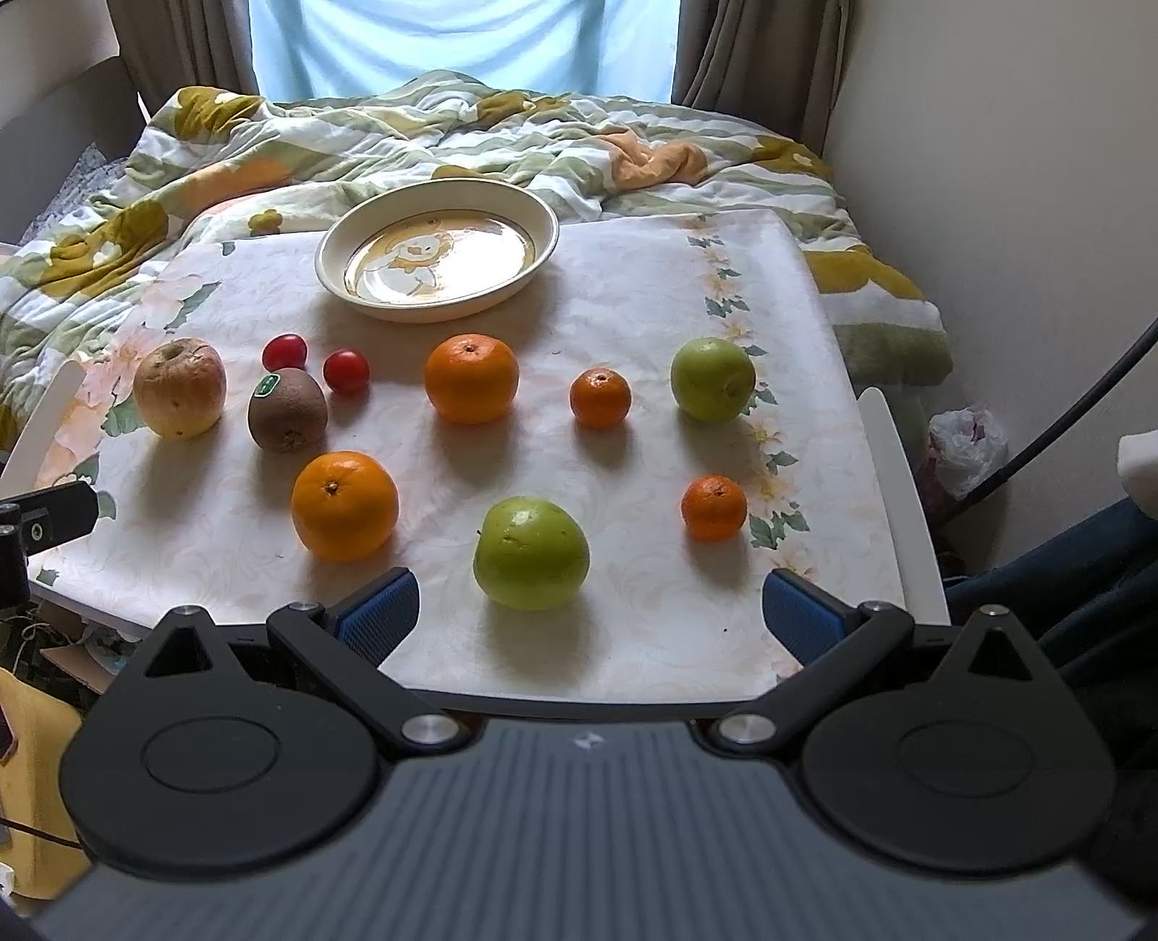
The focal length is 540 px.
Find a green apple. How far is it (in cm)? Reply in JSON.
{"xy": [530, 552], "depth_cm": 22.9}
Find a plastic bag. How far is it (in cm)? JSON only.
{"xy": [967, 449], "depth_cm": 67.5}
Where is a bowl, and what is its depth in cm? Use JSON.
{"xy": [438, 250], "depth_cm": 42.3}
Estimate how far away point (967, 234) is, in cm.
70.2
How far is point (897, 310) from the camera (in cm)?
57.1
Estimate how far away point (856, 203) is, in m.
1.08
